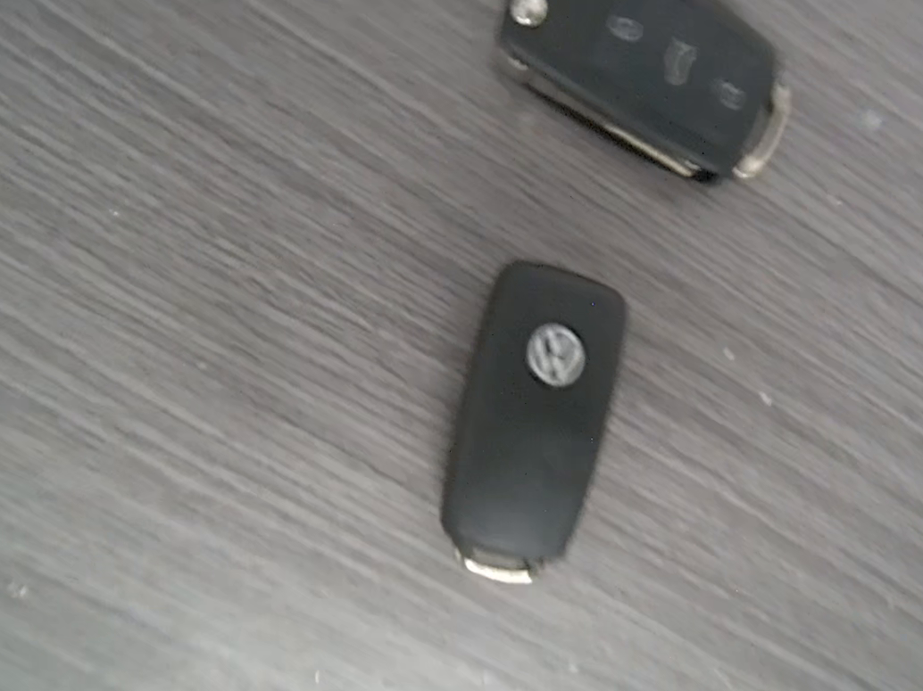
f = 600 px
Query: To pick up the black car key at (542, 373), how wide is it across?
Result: 31 mm
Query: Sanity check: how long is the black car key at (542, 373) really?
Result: 70 mm
